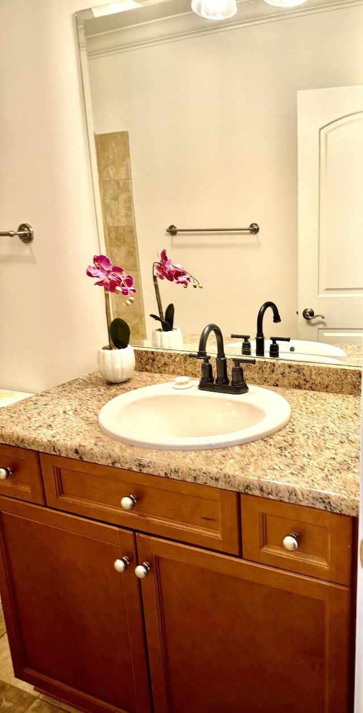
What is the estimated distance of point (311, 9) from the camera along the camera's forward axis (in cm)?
131

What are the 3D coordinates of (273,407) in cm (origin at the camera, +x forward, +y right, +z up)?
(128, 22, -12)

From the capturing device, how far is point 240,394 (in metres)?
1.39

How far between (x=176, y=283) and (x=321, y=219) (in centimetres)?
48

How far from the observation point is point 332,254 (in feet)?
4.55

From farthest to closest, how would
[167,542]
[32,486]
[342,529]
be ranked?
[32,486]
[167,542]
[342,529]

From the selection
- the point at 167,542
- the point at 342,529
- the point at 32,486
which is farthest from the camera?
the point at 32,486

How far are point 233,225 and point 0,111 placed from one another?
899 mm

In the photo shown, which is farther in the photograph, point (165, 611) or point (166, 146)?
point (166, 146)

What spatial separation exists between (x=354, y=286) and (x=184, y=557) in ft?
2.52

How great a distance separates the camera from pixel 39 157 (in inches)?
68.3

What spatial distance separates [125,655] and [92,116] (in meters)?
1.52

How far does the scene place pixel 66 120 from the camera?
1.68 metres

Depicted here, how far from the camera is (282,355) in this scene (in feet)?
4.97

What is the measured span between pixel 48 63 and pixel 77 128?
20 cm

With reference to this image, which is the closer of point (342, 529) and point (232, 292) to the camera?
point (342, 529)

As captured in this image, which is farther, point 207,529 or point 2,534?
point 2,534

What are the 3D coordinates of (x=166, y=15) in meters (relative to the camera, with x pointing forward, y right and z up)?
(1.49, -0.04, 0.93)

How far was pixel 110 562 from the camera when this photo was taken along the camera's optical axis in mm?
1262

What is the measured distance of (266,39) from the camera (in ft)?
4.50

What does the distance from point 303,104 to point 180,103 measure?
36cm

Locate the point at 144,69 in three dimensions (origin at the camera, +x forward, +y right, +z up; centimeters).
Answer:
(157, -11, 83)

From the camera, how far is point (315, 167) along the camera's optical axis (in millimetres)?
1366
